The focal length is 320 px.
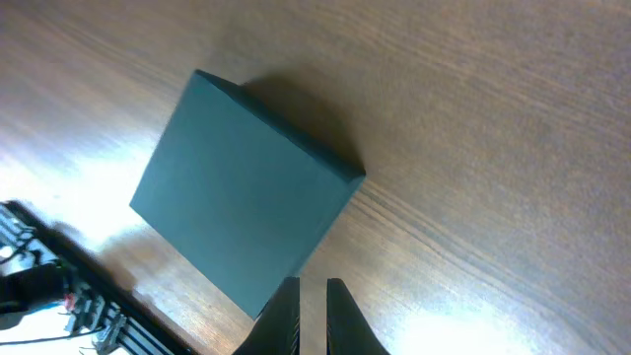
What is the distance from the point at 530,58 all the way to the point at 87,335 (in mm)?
711

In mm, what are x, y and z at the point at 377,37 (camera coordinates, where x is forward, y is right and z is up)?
(353, 71, 153)

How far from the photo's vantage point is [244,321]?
43.5 cm

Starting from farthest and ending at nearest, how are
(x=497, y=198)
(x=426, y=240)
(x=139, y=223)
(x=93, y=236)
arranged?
1. (x=93, y=236)
2. (x=139, y=223)
3. (x=426, y=240)
4. (x=497, y=198)

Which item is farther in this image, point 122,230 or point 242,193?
point 122,230

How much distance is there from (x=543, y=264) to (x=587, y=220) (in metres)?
0.057

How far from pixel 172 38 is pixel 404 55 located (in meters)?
0.318

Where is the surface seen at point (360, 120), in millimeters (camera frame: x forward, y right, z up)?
(365, 54, 63)

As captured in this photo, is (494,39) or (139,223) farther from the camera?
(139,223)

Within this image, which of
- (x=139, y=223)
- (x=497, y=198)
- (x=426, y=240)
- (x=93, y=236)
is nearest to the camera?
(x=497, y=198)

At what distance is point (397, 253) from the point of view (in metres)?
0.360

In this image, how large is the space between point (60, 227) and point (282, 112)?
1.502 feet

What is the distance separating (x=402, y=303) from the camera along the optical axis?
0.362 m

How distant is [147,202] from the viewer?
36.8 centimetres

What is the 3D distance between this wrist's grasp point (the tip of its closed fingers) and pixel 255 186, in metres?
0.233

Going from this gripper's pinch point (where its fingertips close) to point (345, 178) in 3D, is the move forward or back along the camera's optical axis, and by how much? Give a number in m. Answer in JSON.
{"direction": "forward", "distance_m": 0.196}

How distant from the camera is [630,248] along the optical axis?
0.291m

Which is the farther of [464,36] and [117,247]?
[117,247]

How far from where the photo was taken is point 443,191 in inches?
13.39

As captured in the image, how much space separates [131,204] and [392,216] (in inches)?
12.01

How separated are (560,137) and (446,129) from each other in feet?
0.337

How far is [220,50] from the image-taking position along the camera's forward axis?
1.375 feet

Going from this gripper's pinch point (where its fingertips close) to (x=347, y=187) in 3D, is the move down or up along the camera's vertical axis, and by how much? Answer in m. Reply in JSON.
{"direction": "up", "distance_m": 0.024}

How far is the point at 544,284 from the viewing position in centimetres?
31.5

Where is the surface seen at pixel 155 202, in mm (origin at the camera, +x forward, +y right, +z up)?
(364, -180, -30)

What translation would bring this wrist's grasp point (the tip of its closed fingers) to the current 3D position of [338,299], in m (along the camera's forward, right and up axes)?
(-0.015, 0.007, 0.004)

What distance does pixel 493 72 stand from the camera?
0.318m
